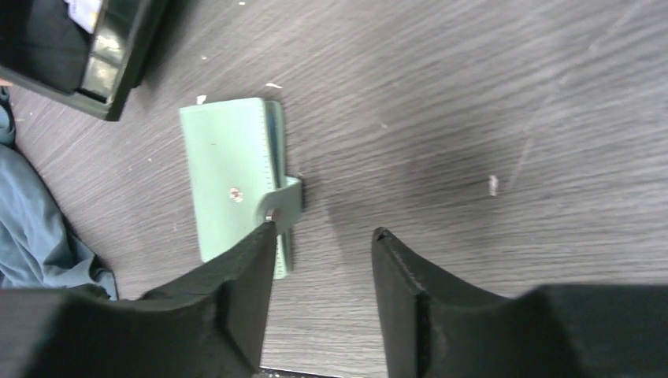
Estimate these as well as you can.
> Is the gripper lined up with the pale fleck at (492, 177) to within 3 centimeters? (Y/N)
N
> Can you see if the sage-green card holder at (246, 194) is left of the fingertips? (Y/N)
Y
> 2.9 centimeters forward along the gripper axis — would that still leave it short of the sage-green card holder at (246, 194)? (Y/N)
Y
